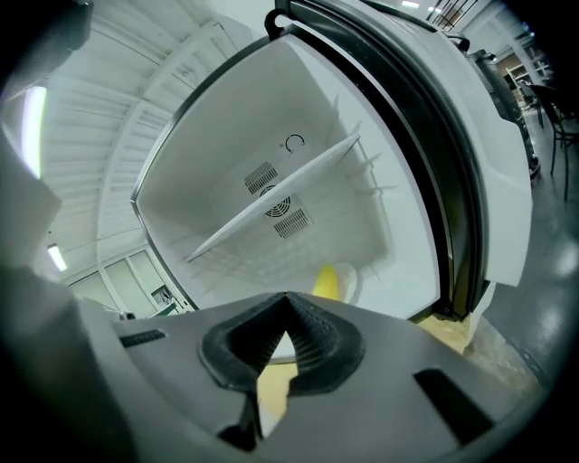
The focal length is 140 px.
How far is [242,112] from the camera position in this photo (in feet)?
0.597

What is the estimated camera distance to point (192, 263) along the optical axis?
0.789 ft

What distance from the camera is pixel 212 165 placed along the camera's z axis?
272mm

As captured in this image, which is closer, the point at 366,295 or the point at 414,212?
the point at 414,212

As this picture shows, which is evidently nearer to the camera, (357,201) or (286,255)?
(357,201)

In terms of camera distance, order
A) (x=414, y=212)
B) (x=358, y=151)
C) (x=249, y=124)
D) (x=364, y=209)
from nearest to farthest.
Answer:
(x=414, y=212) < (x=358, y=151) < (x=249, y=124) < (x=364, y=209)

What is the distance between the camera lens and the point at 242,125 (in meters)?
0.213

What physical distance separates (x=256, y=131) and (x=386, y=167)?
26.4cm

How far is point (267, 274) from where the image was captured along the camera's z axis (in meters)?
0.405

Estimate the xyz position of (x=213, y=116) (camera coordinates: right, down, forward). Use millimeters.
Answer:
(-112, -167, 153)

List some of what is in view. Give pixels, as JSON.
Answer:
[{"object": "white shelf", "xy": [270, 203]}, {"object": "corn", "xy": [325, 282]}]

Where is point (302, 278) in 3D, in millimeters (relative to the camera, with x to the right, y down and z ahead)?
(40, 148, 386)

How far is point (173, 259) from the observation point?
0.210 metres

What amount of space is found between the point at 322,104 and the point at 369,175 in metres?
0.124

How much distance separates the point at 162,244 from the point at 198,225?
4.41 inches

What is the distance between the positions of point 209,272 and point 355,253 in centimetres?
36.0

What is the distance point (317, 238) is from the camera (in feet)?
1.159

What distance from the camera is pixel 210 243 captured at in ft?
0.719
